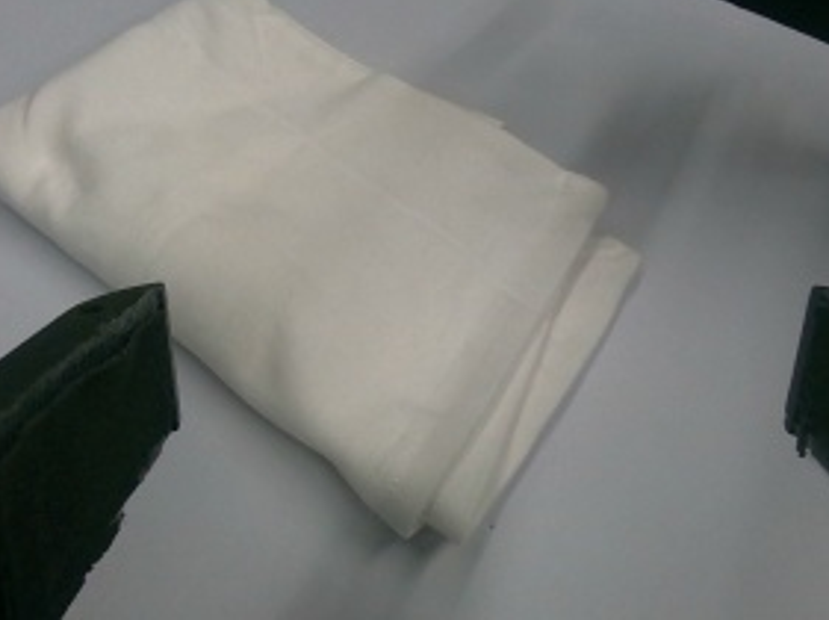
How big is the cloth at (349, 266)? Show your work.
True span ≈ 18.1 cm
Opposite edges: (50, 83), (513, 367)
Span in pixels = √((513 - 50)² + (367 - 83)²) = 543 px
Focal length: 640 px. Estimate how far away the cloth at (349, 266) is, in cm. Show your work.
Distance = focal length × true span / span in pixels = 640 × 18.1 / 543 = 21.3 cm
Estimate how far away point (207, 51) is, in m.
0.242
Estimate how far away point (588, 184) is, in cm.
23.5
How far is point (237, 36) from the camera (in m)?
0.248
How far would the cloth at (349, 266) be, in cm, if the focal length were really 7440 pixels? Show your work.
Distance = focal length × true span / span in pixels = 7440 × 18.1 / 543 = 248.0 cm
